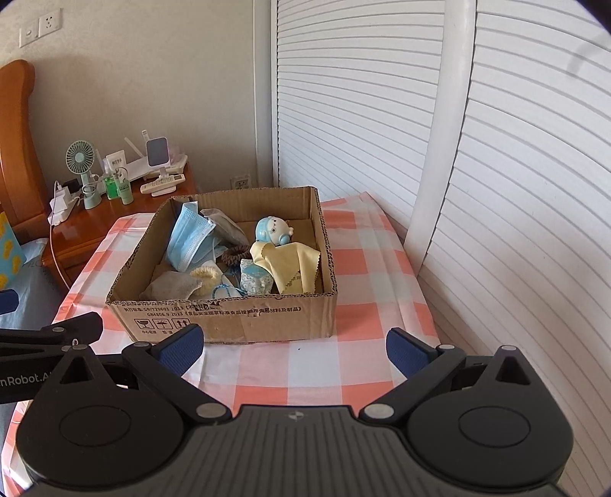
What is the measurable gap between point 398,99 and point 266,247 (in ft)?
1.133

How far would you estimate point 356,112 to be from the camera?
0.536 m

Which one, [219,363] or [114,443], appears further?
[219,363]

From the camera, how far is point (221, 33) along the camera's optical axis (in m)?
0.713

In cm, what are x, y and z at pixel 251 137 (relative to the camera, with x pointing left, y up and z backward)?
(16.5, 48.3, -101.2)

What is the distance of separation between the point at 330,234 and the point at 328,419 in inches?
16.88

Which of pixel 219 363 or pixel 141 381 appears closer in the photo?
pixel 141 381

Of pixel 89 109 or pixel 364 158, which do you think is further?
pixel 89 109

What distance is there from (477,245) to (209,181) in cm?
98.9

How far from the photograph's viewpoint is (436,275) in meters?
0.417

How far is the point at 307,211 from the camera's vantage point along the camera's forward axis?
487 millimetres

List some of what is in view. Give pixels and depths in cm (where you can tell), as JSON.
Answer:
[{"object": "cream scrunchie", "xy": [206, 276], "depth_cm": 36.1}, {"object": "blue face mask", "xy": [191, 239], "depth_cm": 37.9}, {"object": "yellow cloth", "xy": [294, 270], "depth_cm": 36.6}, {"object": "open cardboard box", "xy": [244, 317], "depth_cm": 28.2}, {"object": "wooden nightstand", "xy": [115, 218]}, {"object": "grey pouch", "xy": [172, 287], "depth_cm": 32.5}]

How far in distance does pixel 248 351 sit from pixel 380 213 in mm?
367

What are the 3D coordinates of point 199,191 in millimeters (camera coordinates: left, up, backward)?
(382, 284, -1069)

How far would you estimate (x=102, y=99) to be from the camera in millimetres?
675

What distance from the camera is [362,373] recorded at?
0.285 meters

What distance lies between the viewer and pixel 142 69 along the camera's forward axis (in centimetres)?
68.1

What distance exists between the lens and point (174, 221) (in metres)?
0.466
